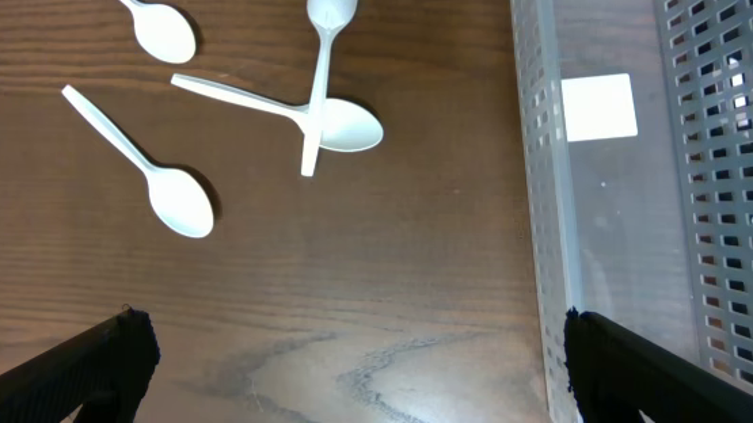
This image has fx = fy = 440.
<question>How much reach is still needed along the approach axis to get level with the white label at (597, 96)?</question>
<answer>0.236 metres</answer>
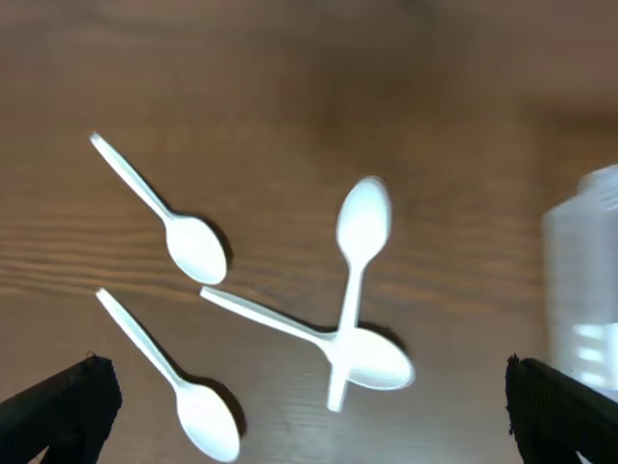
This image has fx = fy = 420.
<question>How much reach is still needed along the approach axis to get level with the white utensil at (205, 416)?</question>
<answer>0.146 metres</answer>
